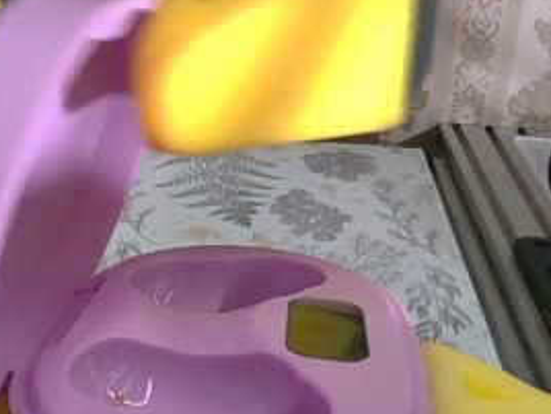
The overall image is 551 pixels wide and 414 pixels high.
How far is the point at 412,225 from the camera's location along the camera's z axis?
1.937 feet

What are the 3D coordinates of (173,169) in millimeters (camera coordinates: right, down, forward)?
(-81, -30, 637)

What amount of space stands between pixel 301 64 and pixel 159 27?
1.8cm

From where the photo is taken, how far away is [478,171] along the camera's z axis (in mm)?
671

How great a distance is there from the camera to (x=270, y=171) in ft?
2.119

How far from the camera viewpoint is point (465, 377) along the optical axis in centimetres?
8.5

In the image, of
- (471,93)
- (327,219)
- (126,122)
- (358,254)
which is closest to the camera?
(126,122)

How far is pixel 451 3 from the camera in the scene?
0.703 metres

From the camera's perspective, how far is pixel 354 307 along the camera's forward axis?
88 mm

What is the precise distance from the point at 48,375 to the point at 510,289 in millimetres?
486

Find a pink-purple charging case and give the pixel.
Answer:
(227, 404)

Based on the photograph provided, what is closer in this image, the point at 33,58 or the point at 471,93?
the point at 33,58

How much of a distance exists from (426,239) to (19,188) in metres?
0.526

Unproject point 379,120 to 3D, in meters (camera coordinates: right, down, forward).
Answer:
(0.013, -0.011, 0.103)

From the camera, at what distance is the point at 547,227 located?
1.969 feet

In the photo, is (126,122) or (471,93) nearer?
(126,122)

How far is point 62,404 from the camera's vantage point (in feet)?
0.231

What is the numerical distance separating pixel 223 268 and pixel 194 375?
2.0 cm
